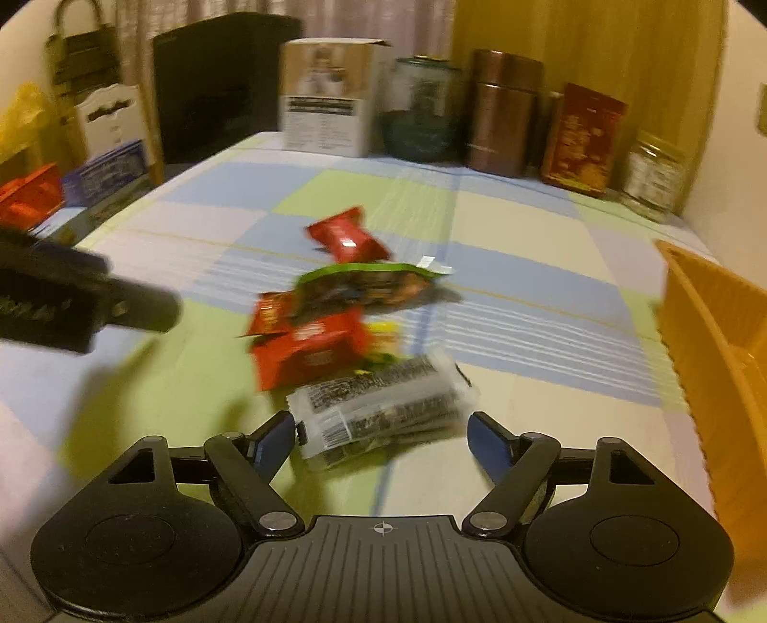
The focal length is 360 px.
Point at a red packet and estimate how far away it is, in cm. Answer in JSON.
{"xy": [329, 344], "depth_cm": 17.4}
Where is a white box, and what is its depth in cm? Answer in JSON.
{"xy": [331, 81], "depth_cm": 41.3}
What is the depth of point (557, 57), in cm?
40.1
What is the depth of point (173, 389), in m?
0.173
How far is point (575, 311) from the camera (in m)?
0.251
